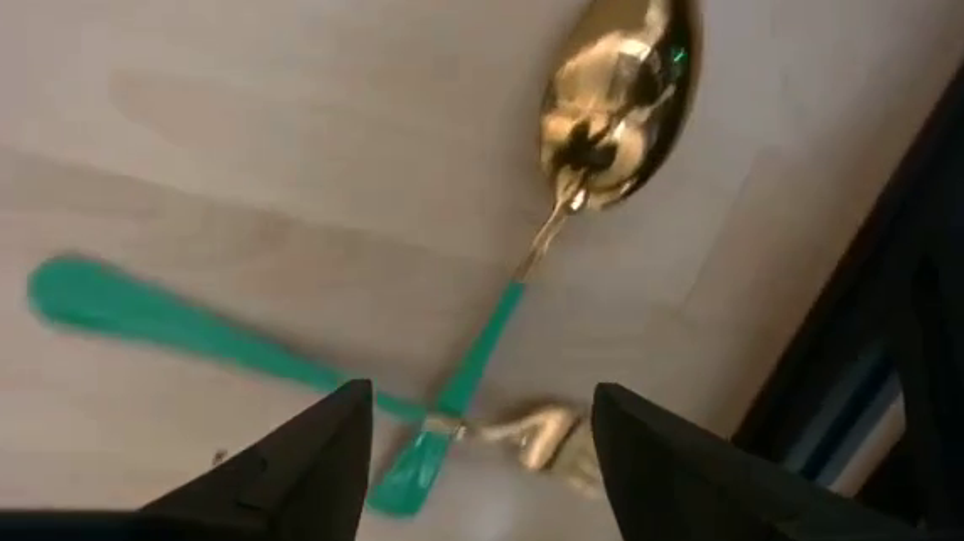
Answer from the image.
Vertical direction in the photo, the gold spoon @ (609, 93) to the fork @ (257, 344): down.
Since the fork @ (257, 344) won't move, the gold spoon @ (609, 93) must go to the left in the image to meet it.
